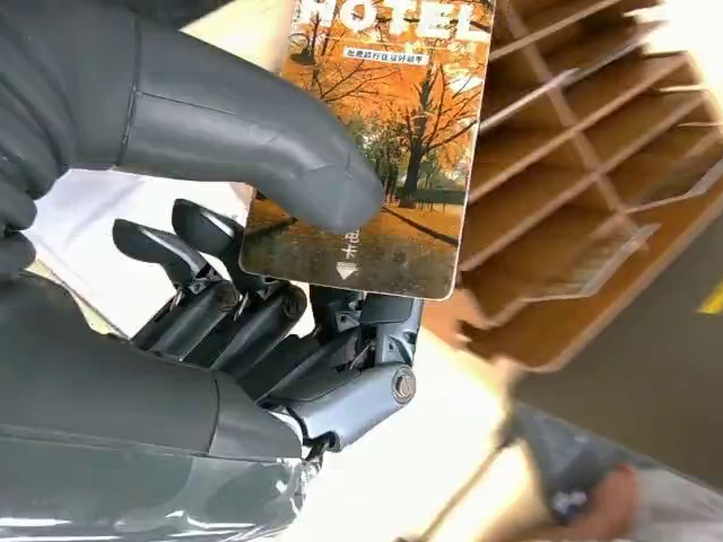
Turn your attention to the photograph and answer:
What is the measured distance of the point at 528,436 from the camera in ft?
1.522

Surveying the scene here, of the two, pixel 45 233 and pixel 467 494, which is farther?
pixel 467 494

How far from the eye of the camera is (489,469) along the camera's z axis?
1.534ft

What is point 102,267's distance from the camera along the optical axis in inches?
8.73

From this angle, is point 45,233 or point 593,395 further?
point 593,395

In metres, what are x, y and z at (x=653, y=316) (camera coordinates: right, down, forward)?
(0.249, 0.039, 0.408)

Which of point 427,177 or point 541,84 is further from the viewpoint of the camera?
point 541,84

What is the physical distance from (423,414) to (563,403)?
0.366ft

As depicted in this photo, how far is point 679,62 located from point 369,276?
267 millimetres

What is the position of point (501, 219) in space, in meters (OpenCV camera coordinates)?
(0.069, -0.025, 0.240)

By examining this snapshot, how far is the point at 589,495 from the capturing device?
1.854ft

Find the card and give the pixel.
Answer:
(372, 148)

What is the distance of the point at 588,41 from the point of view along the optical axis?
0.936ft

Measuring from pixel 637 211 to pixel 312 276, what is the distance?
221 mm

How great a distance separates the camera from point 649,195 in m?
0.257

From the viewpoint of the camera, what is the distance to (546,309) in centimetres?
24.8

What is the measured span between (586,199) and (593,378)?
188 mm

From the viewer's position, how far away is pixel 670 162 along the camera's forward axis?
0.273m
